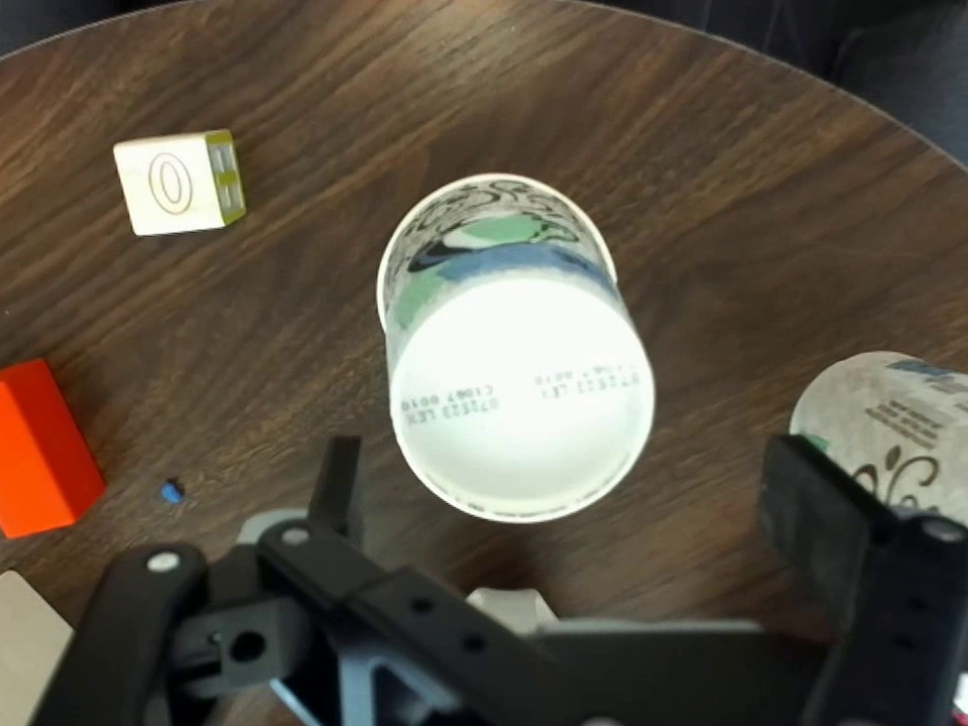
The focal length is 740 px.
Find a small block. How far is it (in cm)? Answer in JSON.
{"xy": [178, 182], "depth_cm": 23.9}
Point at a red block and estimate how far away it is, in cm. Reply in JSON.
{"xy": [19, 450], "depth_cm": 27.1}
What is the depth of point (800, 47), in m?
1.242
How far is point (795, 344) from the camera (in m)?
0.281
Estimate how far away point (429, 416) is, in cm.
17.1
